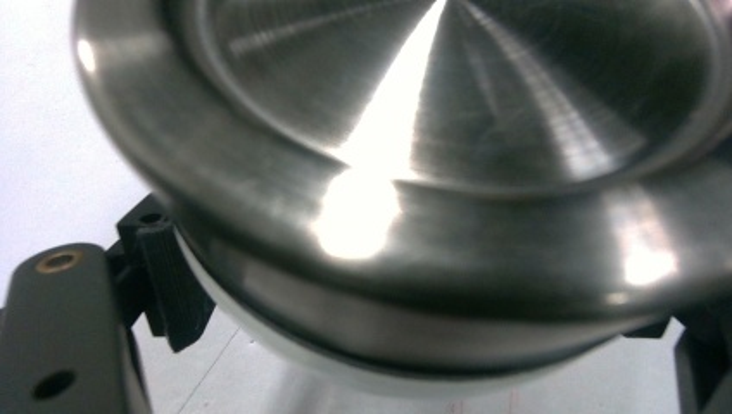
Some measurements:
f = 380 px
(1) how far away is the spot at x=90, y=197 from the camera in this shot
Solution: about 18.9 cm
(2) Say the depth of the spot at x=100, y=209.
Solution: about 18.6 cm
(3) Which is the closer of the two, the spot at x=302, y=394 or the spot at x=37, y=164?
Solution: the spot at x=302, y=394
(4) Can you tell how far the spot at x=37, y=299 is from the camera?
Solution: about 6.1 cm
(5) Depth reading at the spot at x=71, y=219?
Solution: about 18.2 cm
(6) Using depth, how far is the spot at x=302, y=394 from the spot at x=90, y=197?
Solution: about 14.5 cm
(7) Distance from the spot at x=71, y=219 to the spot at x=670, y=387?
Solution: about 28.6 cm
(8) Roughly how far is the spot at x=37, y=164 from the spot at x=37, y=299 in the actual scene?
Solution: about 18.5 cm
